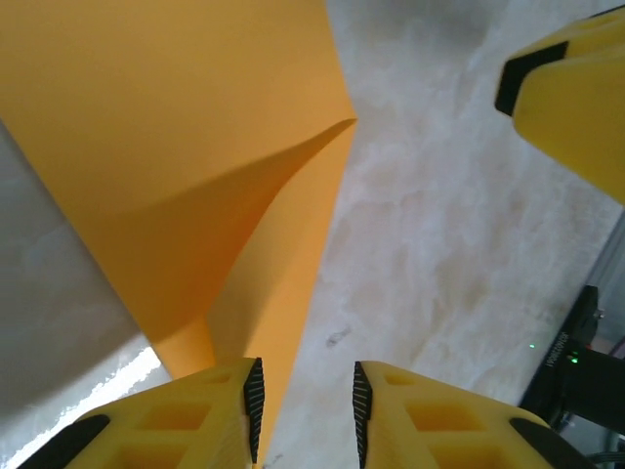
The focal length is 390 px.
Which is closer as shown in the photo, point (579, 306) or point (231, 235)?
point (231, 235)

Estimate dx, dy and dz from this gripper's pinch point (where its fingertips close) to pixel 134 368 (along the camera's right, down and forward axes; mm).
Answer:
(-48, 2, 11)

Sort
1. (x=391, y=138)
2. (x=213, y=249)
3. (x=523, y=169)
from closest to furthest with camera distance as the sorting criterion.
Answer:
(x=213, y=249), (x=391, y=138), (x=523, y=169)

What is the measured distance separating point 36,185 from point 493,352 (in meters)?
0.282

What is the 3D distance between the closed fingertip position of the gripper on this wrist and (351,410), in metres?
0.092

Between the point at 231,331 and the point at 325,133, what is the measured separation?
75 millimetres

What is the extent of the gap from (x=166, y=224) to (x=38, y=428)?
0.058m

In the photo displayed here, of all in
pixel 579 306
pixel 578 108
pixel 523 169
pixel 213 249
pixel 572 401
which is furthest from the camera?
pixel 579 306

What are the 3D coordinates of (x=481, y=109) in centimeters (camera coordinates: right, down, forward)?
(9.4, -6.8, 20.3)

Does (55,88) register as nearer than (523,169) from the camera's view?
Yes

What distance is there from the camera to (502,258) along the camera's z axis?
25.2 centimetres

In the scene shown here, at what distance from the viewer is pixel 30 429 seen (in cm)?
9.1

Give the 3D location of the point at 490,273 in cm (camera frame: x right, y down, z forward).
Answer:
(11.8, 2.2, 24.4)

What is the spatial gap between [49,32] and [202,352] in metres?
0.090

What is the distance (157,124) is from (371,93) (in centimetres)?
8.5

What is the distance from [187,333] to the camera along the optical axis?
114mm

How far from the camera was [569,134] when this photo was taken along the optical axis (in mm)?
83

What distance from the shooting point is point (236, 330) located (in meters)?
0.125

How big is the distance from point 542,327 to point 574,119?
0.310m

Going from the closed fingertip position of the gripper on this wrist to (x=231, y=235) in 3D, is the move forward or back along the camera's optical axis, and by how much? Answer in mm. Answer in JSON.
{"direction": "forward", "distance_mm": 24}

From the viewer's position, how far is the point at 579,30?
10.7 centimetres

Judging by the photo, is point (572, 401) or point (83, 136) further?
point (572, 401)

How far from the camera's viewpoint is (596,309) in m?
0.419

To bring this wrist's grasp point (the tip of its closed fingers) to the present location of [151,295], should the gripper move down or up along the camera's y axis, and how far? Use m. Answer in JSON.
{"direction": "up", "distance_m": 0.018}

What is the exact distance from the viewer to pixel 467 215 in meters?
0.212

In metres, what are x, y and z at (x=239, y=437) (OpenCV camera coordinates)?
(-0.012, 0.036, 0.068)

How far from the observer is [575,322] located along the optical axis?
375mm
